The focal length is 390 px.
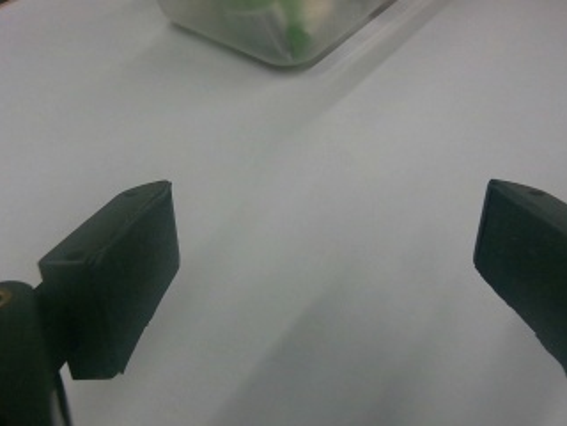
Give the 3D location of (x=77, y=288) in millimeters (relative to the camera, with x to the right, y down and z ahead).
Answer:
(-36, 13, 68)

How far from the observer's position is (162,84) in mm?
234

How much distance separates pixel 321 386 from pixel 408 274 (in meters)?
0.050

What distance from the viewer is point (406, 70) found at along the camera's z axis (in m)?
0.212

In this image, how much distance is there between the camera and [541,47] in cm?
21.1

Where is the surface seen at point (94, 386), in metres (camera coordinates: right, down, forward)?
(-0.063, 0.057, 0.130)

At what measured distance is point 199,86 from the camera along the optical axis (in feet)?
0.747

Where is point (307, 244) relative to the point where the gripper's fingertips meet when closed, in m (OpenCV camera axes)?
(0.000, 0.017, 0.045)

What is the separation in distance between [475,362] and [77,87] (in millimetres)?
258

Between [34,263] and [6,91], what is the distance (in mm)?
151

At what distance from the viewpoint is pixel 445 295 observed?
0.433ft

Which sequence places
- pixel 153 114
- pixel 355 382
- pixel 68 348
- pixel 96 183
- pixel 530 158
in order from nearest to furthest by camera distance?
pixel 68 348 → pixel 355 382 → pixel 530 158 → pixel 96 183 → pixel 153 114

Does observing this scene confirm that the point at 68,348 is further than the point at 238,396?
No

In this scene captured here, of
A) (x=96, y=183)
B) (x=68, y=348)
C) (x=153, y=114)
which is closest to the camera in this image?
(x=68, y=348)

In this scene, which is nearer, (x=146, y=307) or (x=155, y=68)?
(x=146, y=307)

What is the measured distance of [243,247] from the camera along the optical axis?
0.155 metres

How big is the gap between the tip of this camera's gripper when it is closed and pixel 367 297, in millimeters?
49

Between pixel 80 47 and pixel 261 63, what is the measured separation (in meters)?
0.138

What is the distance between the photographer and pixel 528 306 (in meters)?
0.083

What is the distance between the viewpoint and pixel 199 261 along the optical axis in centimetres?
15.4

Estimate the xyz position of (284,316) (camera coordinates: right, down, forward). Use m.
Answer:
(0.000, 0.036, 0.135)

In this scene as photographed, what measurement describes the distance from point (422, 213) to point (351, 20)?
0.439 ft

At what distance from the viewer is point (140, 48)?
0.263m

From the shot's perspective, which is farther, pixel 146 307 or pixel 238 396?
pixel 238 396

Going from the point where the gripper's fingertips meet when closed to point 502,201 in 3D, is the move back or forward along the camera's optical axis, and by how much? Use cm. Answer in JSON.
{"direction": "back", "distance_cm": 1.8}

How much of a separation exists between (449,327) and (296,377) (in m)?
0.053

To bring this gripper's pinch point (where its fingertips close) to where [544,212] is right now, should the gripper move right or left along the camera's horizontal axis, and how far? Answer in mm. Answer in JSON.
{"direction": "right", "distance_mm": 46}
